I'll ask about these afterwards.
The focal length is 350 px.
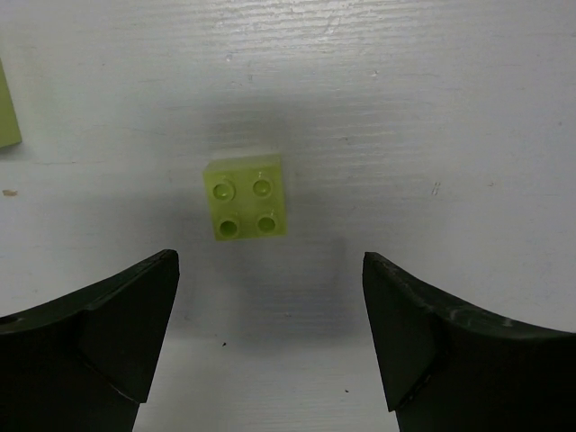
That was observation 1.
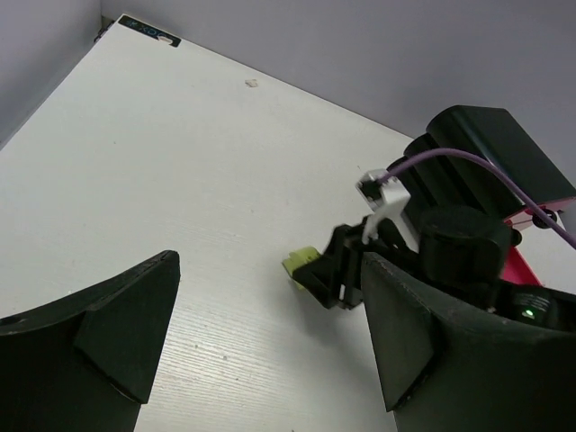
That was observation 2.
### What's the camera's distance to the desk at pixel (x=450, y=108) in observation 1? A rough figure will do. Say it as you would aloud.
one hundred fifty millimetres

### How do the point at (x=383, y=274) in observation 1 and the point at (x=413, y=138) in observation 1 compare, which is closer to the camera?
the point at (x=383, y=274) in observation 1

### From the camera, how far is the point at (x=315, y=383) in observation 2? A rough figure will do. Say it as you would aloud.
four hundred seventeen millimetres

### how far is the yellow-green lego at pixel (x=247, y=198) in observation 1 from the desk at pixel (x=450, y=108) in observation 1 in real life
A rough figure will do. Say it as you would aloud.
ninety-four millimetres

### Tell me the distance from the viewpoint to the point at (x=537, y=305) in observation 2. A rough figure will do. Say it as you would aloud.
two hundred ninety-eight millimetres

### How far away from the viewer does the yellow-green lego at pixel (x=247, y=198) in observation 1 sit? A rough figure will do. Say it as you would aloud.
one hundred forty-five millimetres

